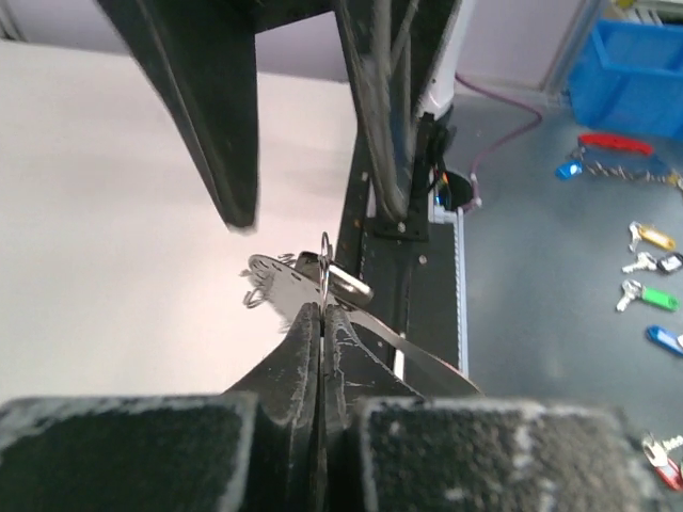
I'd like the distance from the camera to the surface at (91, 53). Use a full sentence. Seen from the camera, the surface at (91, 53) lies at a depth of 81.5 centimetres.
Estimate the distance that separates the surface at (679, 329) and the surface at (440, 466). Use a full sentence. The Euclidean distance from the surface at (679, 329) to the surface at (440, 466) measures 64.9 centimetres.
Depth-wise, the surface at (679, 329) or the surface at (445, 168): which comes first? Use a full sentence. In this photo, of the surface at (679, 329) and the surface at (445, 168), the one closer to the camera is the surface at (679, 329).
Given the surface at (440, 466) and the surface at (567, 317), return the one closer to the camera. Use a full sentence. Between the surface at (440, 466) and the surface at (567, 317), the one more in the foreground is the surface at (440, 466).
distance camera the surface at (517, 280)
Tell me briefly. The surface at (517, 280) sits 57.2 centimetres from the camera.
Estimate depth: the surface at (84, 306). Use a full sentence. Seen from the camera, the surface at (84, 306) lies at a depth of 51.1 centimetres.
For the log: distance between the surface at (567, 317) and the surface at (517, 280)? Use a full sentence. The direct distance between the surface at (567, 317) and the surface at (517, 280) works out to 7.0 centimetres.
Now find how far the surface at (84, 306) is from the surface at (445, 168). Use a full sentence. A straight line from the surface at (445, 168) to the surface at (84, 306) would be 51.5 centimetres long.
